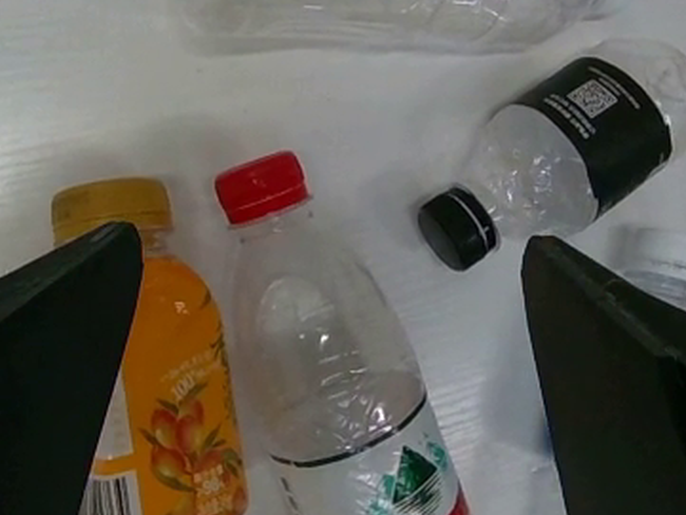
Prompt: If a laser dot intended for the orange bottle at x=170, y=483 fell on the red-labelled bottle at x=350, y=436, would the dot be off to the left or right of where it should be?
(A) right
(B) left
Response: A

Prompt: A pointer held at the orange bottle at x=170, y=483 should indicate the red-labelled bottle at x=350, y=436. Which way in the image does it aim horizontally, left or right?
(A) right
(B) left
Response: A

